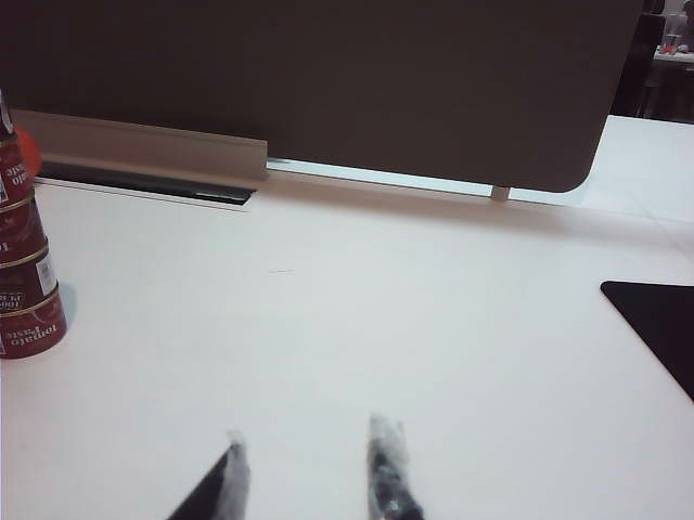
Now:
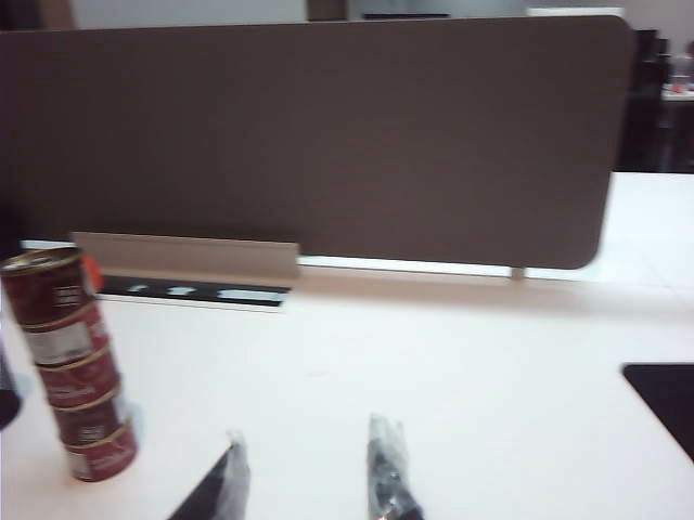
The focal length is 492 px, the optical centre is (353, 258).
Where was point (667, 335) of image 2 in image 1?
[650, 261]
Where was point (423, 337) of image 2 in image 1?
[397, 245]
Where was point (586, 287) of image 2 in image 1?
[569, 212]
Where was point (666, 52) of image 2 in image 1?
[663, 11]
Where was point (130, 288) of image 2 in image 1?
[76, 175]
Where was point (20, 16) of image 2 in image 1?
out of view
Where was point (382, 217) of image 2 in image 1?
[362, 119]
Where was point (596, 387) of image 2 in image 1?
[576, 302]
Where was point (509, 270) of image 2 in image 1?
[491, 189]
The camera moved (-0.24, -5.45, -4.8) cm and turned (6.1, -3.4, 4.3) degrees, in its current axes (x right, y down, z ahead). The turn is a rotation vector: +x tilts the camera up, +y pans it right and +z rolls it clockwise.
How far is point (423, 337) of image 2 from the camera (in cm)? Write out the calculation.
Same point in image 1: (397, 245)
Lens distortion: small
With the camera's turn undone = (397, 245) rotated by (-6.1, 3.4, -4.3) degrees = (428, 293)
Parallax in y = 293 − 337 = -44 px
Pixels from centre = 293 − 258 = 35 px
Depth = (focal length × move down − pixels from centre × move ahead) ÷ parallax = (492 × (-5.45) − 35 × (-4.8)) ÷ (-44) = (-2681.4 − (-168)) ÷ (-44) = -2513.4 ÷ (-44) = 57.1 cm
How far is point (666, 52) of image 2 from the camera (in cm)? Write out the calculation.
Same point in image 1: (663, 11)
Lens distortion: small
With the camera's turn undone = (663, 11) rotated by (-6.1, 3.4, -4.3) degrees = (671, 43)
Parallax in y = 43 − 52 = -9 px, too small to triangulate
Depth by eye ≈ 287.7 cm
